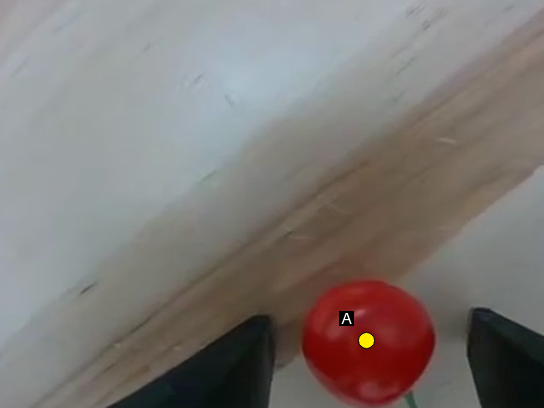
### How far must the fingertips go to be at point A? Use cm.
1.6

